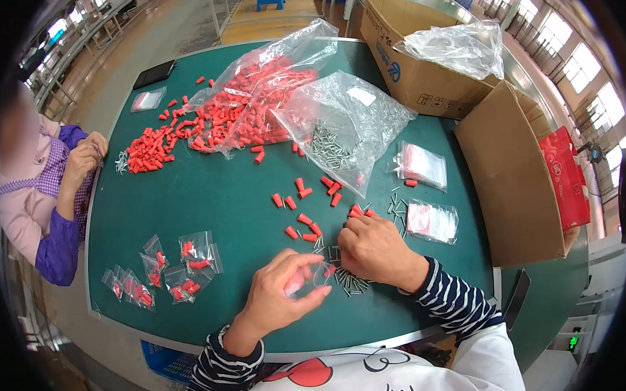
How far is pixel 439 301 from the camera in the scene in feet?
0.75

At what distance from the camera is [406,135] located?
0.42 meters

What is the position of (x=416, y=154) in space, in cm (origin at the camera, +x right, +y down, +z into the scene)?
(20.3, -8.1, 37.6)

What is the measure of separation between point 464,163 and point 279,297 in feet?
1.57

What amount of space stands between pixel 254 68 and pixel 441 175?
45.8cm

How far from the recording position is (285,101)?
0.36 m

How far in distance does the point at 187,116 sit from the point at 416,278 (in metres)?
0.54

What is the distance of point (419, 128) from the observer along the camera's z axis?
42.4cm

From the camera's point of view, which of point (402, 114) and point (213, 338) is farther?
point (402, 114)

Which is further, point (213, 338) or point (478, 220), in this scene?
point (478, 220)

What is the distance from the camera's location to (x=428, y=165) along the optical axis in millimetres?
375

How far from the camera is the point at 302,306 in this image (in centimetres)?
23.2

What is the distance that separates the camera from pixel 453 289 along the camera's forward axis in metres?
0.23

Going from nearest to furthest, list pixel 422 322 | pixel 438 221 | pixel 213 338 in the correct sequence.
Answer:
1. pixel 213 338
2. pixel 422 322
3. pixel 438 221

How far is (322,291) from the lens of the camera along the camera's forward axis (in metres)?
0.25

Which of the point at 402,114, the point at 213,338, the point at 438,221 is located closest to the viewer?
the point at 213,338

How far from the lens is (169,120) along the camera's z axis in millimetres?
399

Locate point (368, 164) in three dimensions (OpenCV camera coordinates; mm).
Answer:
(91, -51, 340)

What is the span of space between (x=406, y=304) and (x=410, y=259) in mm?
116

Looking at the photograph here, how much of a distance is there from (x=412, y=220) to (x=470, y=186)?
0.661ft

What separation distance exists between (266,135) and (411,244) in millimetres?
331

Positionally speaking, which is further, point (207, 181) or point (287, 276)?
point (207, 181)

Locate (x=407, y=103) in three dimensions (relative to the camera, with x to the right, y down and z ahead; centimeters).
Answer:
(21.0, -20.4, 40.7)
